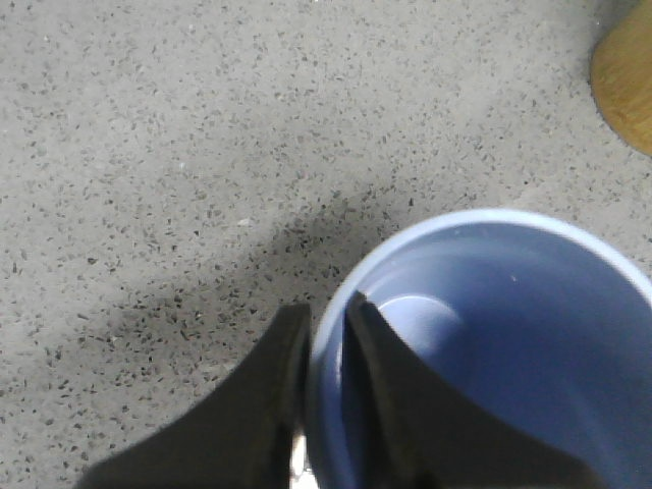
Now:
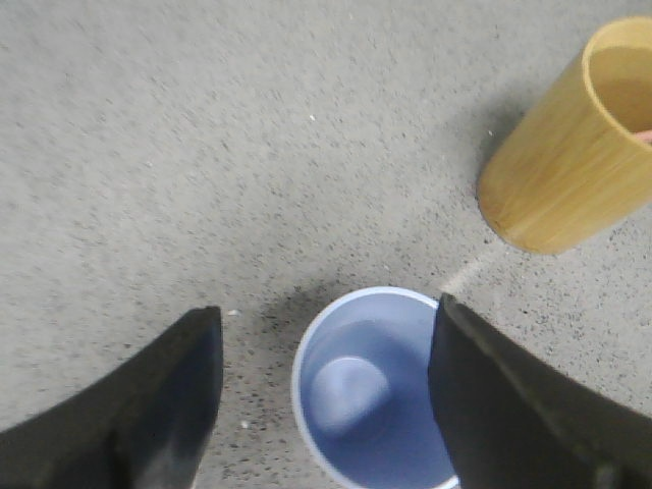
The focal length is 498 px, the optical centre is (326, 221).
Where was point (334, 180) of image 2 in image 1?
[392, 47]
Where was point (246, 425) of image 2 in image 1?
hidden
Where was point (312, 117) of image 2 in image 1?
out of view
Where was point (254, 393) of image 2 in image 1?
hidden
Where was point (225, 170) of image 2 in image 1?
[239, 24]
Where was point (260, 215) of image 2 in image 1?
[287, 90]
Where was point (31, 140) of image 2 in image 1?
out of view
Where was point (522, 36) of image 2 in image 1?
out of view
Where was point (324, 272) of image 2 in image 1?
[375, 173]
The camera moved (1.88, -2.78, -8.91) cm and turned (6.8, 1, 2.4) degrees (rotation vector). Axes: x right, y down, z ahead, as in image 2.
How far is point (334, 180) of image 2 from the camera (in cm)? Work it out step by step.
Match in image 1: (392, 47)
Lens distortion: small
With the camera's turn undone = (392, 47) rotated by (-6.8, -1, -2.4) degrees = (375, 109)
Parallax in y = 109 - 180 = -71 px
Pixels from centre = 109 - 221 = -112 px
Depth = (focal length * move down - pixels from centre * move ahead) / parallax = (498 * (-2.78) - (-112) * (-8.91)) / (-71) = (-1384.44 - 997.92) / (-71) = -2382.36 / (-71) = 33.6 cm
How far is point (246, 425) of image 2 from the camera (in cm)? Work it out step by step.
Match in image 1: hidden, so can't triangulate
Estimated depth ≈ 27.7 cm
